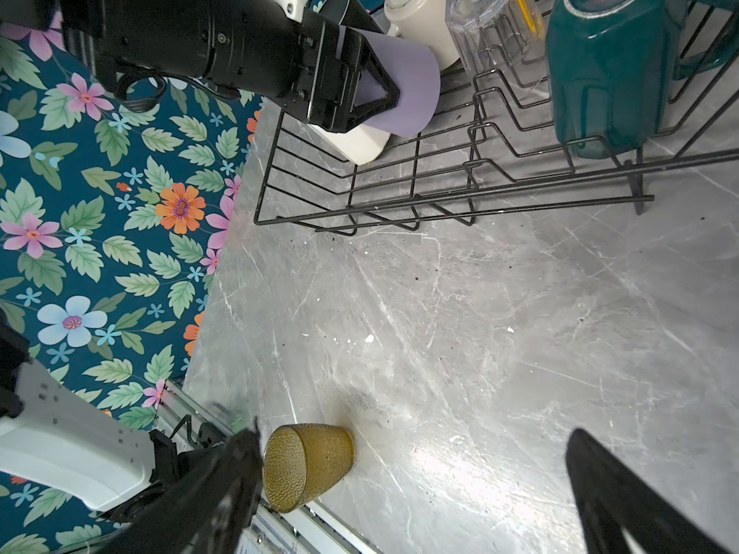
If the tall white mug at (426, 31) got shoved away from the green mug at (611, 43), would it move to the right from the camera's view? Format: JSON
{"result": "no"}
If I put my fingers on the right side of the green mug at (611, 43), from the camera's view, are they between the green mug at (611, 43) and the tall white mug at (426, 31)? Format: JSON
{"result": "no"}
